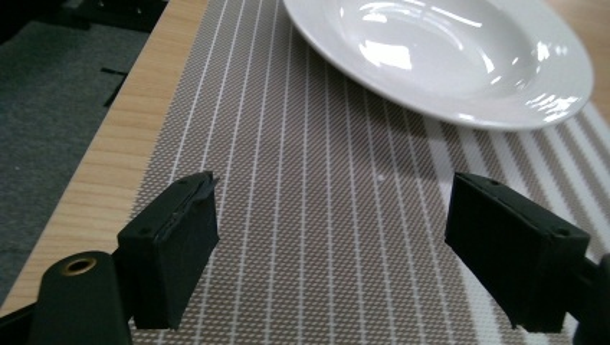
Less than 34 centimetres between the lens and the spot at pixel 9,171? no
Would you say the spot at pixel 99,108 is behind the spot at pixel 328,176, depth-wise, from the camera's view? yes
Based on this photo, what's the distance between the spot at pixel 99,108 and the spot at pixel 256,206? Measure in cm. Leave out the unit. 103.2
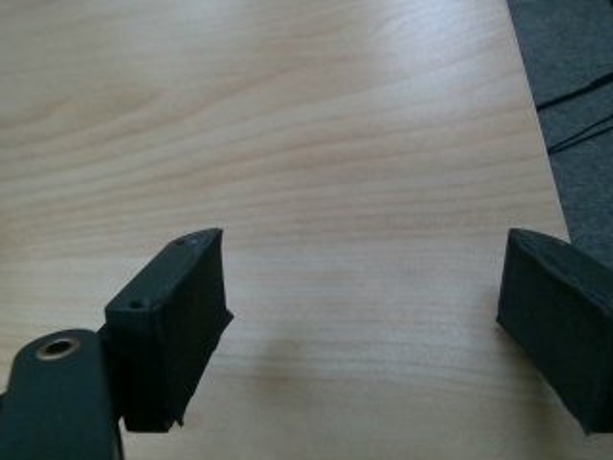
Less than 7 centimetres between the lens and the spot at pixel 462,386? no
Would you say the spot at pixel 391,422 is behind the spot at pixel 213,198, depth-wise, from the camera's view? no
Based on this photo, what's the distance between the spot at pixel 391,422 and the spot at pixel 462,386? Measure in cm. Leave out the unit. 2.0
